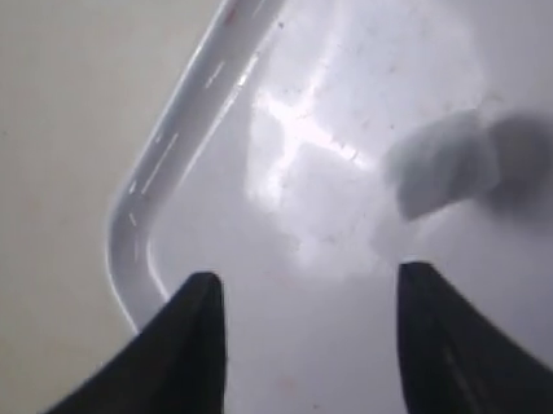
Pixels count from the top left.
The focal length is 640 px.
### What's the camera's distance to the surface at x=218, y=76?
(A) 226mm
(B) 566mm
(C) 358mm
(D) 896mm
A

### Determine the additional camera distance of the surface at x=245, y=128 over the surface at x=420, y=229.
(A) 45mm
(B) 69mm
A

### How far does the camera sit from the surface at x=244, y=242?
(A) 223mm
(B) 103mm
A

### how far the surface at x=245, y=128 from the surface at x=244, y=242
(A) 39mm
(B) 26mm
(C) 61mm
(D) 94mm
A

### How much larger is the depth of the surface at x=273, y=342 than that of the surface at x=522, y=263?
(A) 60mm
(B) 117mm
A

